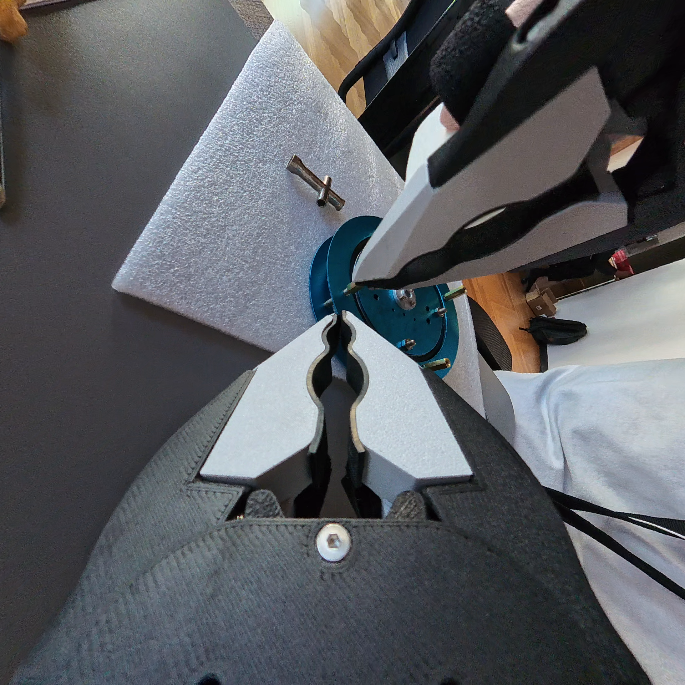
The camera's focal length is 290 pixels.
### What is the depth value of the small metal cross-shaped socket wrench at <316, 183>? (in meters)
0.199 meters

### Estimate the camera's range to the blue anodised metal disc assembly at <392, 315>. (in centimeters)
18.0 centimeters

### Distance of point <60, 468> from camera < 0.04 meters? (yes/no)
no

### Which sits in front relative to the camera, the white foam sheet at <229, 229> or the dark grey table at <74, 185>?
the dark grey table

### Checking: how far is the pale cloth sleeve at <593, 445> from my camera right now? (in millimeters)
279 millimeters

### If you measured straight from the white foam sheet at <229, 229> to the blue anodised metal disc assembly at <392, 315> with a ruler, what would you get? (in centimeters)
10.4 centimeters

